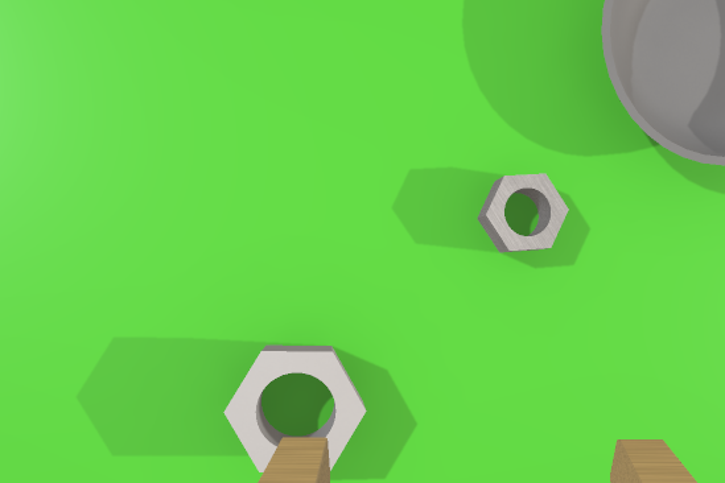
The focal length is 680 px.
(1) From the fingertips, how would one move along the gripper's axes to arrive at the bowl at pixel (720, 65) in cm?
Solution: I'd say 10.2 centimetres to the right, 4.0 centimetres up and 16.7 centimetres forward.
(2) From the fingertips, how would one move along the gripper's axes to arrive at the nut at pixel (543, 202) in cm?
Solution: I'd say 3.3 centimetres to the right, 0.1 centimetres up and 12.9 centimetres forward.
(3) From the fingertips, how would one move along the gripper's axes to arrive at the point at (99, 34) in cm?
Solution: I'd say 11.4 centimetres to the left, 5.5 centimetres up and 14.1 centimetres forward.
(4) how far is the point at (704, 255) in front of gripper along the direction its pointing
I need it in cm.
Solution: That'd be 13.7 centimetres.
